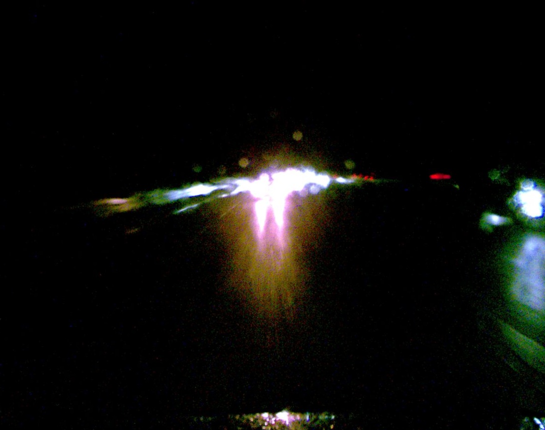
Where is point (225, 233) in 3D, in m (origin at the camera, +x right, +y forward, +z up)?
(-1.38, 13.32, -0.54)

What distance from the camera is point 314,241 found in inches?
446

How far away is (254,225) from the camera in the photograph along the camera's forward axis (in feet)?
50.2

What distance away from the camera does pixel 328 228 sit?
13737mm

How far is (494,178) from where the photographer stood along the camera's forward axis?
596 inches

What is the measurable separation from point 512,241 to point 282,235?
222 inches

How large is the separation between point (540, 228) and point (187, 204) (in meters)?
18.0

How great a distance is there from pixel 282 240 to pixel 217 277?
13.9 feet

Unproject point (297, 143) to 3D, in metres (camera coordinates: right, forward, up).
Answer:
(0.18, 3.25, 0.51)

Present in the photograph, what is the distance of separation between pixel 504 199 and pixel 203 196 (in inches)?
896

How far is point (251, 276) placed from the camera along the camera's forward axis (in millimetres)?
7709

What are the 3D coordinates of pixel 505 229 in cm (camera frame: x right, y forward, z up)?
(622, 1220, -38)

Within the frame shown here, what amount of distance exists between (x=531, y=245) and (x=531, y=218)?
5.21 m

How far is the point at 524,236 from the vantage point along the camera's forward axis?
11.0m

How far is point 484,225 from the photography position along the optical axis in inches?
522

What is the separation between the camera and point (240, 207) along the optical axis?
23491 mm

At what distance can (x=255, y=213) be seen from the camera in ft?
67.3
